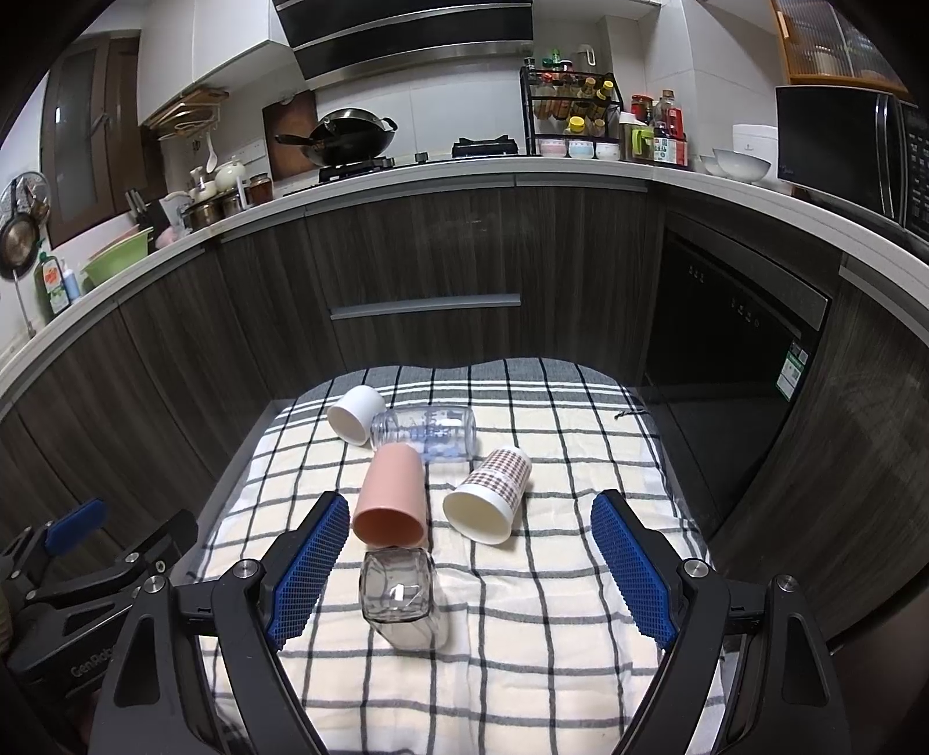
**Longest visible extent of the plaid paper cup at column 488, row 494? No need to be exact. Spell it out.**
ten centimetres

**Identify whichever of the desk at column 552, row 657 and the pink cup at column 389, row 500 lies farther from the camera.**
the pink cup

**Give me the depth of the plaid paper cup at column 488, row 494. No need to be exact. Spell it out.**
thirty-two centimetres

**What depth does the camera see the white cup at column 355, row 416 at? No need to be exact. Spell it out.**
forty-five centimetres

